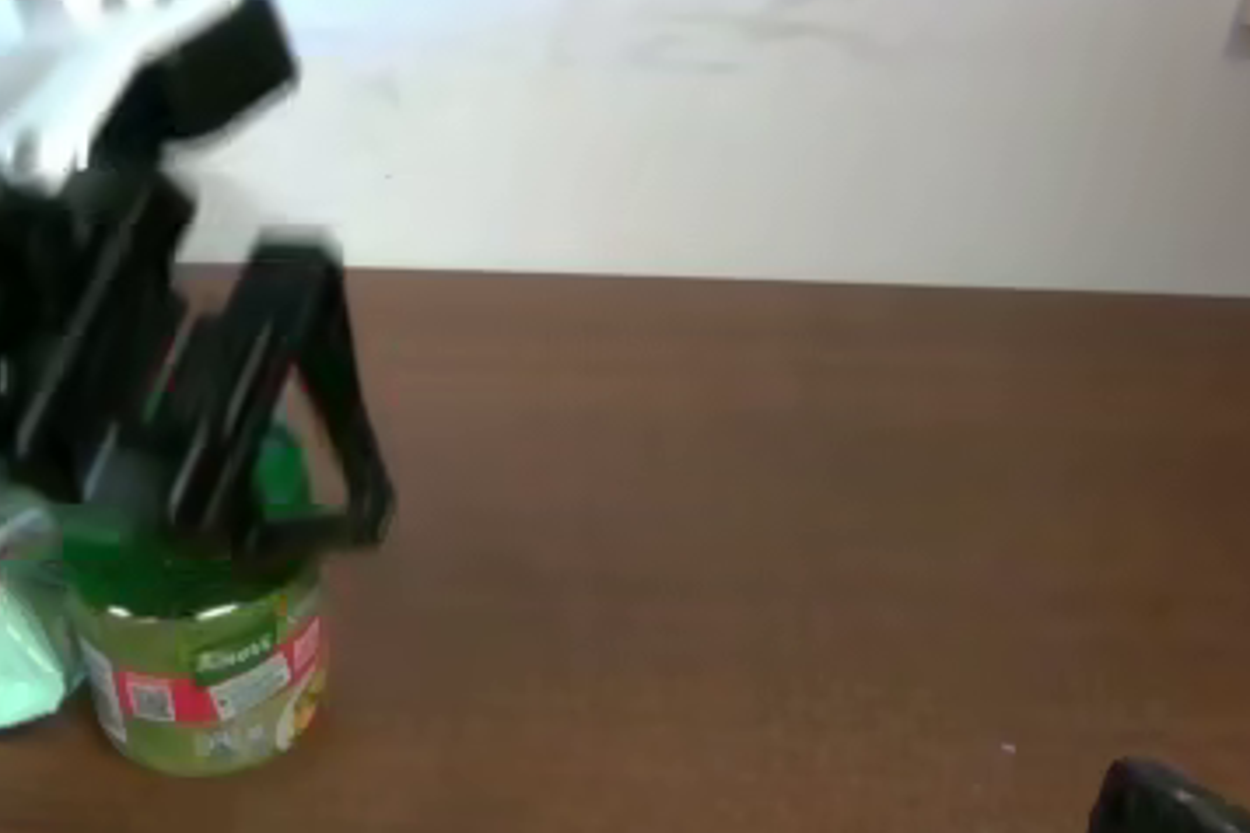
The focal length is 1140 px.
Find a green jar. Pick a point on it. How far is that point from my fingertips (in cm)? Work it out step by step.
Where the fingertips would meet: pixel (498, 819), depth ≈ 9.5 cm
Green jar: pixel (197, 628), depth ≈ 28.7 cm
Ahead = object depth - fingertip depth = 28.7 - 9.5 = 19.2 cm
Right of the fingertips ≈ -7.6 cm
Down from the fingertips ≈ 2.2 cm
Straight-line distance = √(ahead² + right² + down²) = √(19.2² + (-7.6)² + 2.2²) = 20.8 cm
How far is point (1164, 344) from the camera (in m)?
0.567
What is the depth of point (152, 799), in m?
0.311
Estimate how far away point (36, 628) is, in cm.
33.1
